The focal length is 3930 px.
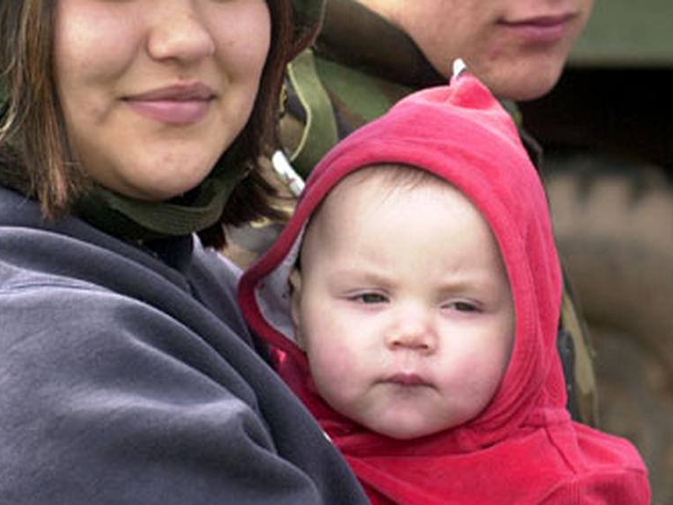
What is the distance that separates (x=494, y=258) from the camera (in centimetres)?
482

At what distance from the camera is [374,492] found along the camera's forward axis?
16.2ft

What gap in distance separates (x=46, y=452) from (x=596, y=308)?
7.99 m

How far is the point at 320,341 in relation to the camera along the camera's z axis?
16.1 ft

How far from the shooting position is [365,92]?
6.07m

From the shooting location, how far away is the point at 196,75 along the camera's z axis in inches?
170

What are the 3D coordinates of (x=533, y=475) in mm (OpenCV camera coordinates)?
(243, 274, 4840)

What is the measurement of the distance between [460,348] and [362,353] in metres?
0.12

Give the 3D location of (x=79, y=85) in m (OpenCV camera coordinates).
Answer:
(-0.27, -0.18, 4.17)

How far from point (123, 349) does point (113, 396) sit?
2.5 inches

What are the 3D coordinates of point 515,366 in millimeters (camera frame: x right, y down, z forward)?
(218, 139, 4797)

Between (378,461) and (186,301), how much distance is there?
2.67ft

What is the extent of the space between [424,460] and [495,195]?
0.36m

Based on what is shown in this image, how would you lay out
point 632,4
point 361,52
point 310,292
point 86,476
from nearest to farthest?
point 86,476
point 310,292
point 361,52
point 632,4

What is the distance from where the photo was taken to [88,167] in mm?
4277

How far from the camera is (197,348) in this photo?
4015 mm

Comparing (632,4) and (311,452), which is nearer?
(311,452)

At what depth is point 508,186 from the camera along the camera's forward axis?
4828 millimetres

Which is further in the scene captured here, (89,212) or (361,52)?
(361,52)

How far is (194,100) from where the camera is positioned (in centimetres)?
435

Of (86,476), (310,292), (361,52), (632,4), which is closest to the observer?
(86,476)

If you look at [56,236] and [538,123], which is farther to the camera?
[538,123]

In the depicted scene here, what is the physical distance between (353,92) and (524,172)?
1.11 m
